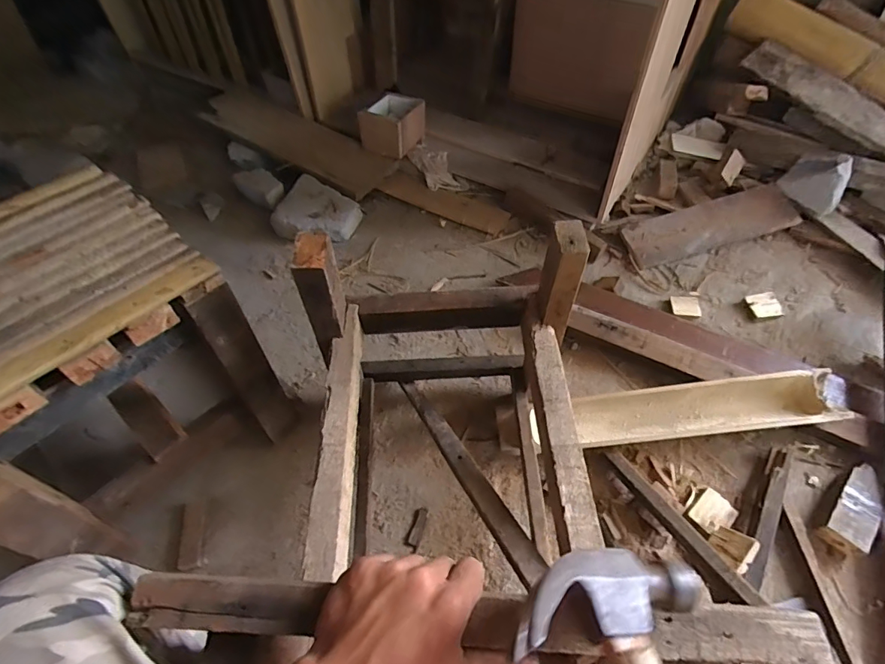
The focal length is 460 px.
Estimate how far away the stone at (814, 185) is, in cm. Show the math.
Edge pixels: (776, 183), (848, 183)
Physical size ~ 17.3 cm
Size in the image = 848 - 776 = 72 px
Depth = focal length * physical size / size in the image = 460 * 17.3 / 72 = 110.5 cm
